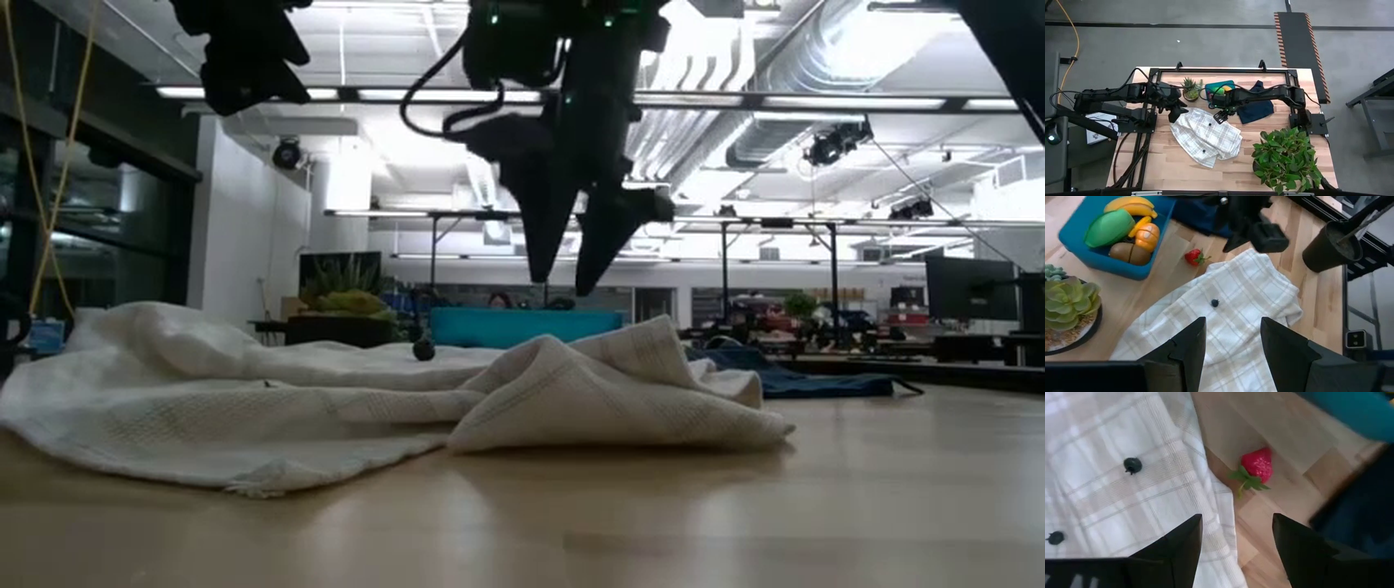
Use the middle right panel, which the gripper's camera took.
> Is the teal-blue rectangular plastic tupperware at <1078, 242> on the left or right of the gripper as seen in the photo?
Going by the photo, left.
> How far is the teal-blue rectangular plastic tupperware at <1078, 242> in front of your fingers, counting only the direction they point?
188 millimetres more.
